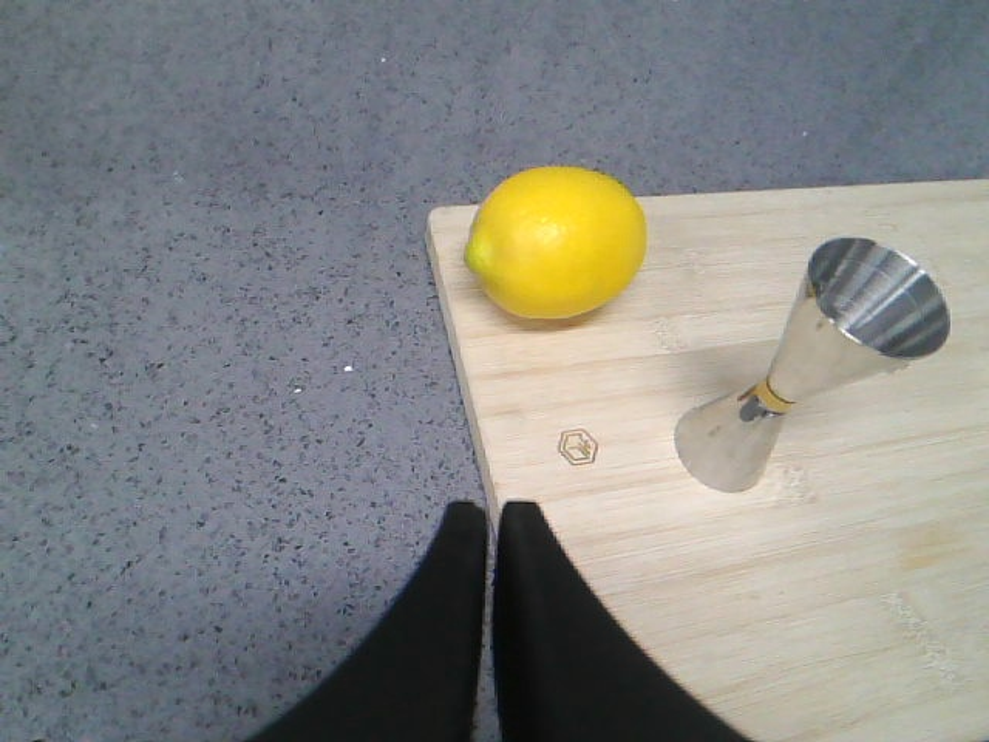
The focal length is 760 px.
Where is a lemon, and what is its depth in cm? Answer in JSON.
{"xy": [553, 248], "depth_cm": 30.6}
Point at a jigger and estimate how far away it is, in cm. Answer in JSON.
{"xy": [867, 316], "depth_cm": 25.5}
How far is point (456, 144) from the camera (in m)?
0.434
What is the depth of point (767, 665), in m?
0.286
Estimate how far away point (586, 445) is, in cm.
32.4
